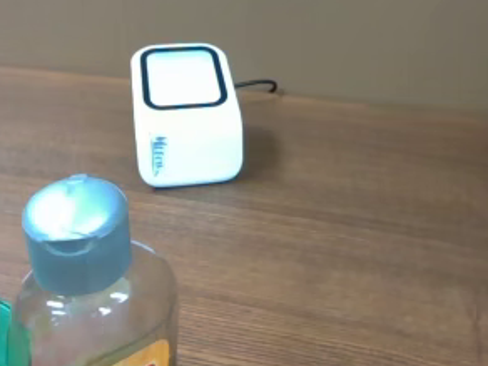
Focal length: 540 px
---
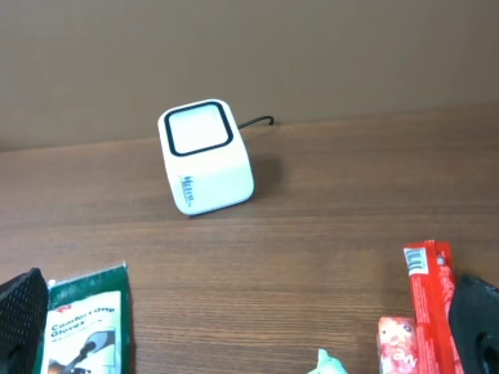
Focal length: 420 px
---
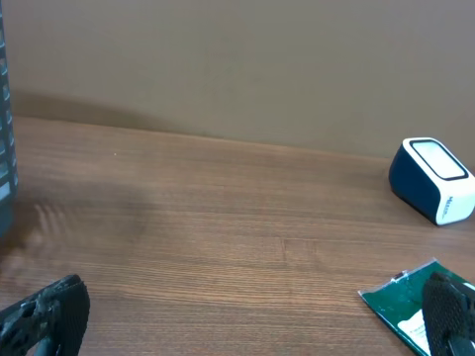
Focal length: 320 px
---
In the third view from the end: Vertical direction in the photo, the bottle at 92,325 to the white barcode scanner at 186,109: up.
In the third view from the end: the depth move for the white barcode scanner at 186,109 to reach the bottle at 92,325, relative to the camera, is closer
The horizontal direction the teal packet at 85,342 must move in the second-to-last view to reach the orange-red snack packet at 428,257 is right.
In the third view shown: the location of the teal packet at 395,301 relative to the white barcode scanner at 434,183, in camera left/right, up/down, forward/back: 10.8 cm left, 11.9 cm down and 12.1 cm back
